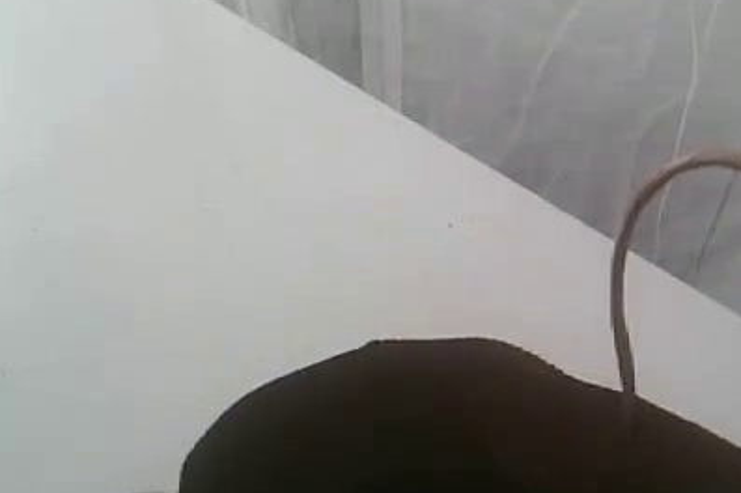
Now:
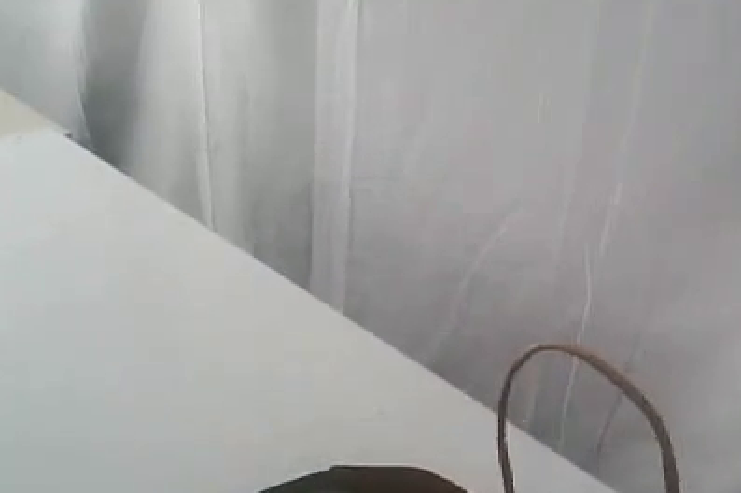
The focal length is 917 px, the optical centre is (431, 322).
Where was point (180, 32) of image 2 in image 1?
out of view
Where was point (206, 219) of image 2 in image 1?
[241, 8]
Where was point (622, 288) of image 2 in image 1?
[738, 60]
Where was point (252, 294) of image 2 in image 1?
[294, 93]
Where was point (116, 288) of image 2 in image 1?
[140, 95]
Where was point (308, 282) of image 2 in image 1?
[360, 77]
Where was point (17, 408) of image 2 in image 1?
[39, 239]
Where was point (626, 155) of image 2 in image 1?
out of view
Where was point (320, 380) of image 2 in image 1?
[376, 192]
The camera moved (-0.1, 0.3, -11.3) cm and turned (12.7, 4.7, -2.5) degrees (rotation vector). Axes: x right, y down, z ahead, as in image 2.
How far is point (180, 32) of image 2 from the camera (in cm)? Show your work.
Match in image 1: out of view, so can't triangulate
Depth by eye ≈ 112.1 cm
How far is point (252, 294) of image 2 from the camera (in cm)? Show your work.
Match in image 1: (294, 93)
Lens distortion: small
Without the rotation = (294, 93) rotated by (-12.7, -4.7, 2.5) degrees = (227, 292)
Disparity in x = 227 - 252 = -25 px
Pixels from centre = 227 - 431 = -204 px
Depth = (focal length × move right - pixels from centre × move ahead) / disparity = (917 × (-0.1) - (-204) × (-11.3)) / (-25) = (-91.7 - 2305.2) / (-25) = -2396.9 / (-25) = 95.9 cm
